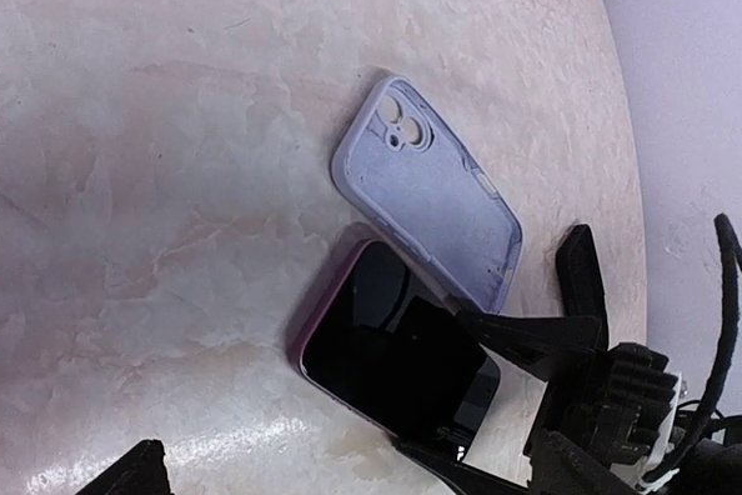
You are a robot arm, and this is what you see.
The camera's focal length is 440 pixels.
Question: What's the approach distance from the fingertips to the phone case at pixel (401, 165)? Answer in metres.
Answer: 0.159 metres ahead.

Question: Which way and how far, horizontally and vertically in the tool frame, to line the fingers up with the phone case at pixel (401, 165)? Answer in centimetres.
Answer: The gripper should go 3.0 centimetres to the right and 2.6 centimetres up.

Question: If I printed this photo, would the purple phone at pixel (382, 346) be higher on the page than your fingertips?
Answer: Yes.

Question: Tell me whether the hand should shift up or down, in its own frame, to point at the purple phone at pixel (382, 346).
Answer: It's down.

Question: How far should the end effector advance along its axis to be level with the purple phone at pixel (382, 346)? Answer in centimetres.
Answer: I'd say 9.9 centimetres.

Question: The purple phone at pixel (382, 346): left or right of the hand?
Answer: Right, as far as I can tell.

